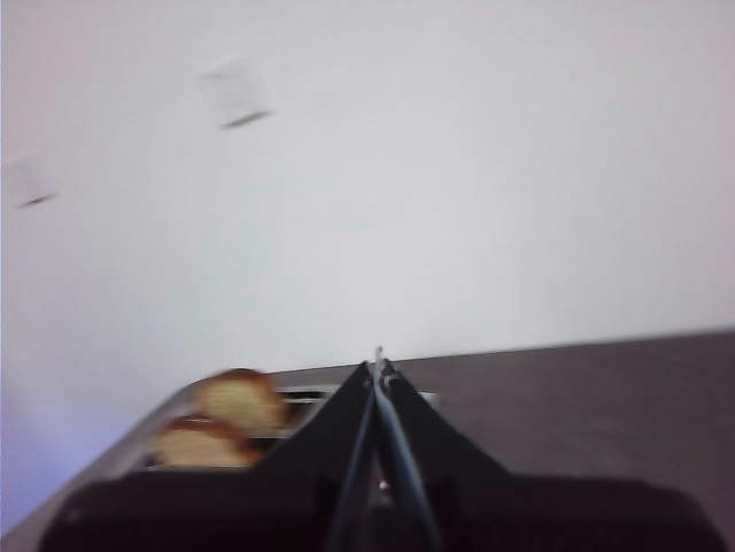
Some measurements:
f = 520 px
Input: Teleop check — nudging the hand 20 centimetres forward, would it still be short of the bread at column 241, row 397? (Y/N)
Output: Y
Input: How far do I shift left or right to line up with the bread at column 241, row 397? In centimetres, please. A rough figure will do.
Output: left 13 centimetres
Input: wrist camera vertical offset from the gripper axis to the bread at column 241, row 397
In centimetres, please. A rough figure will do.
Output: down 22 centimetres
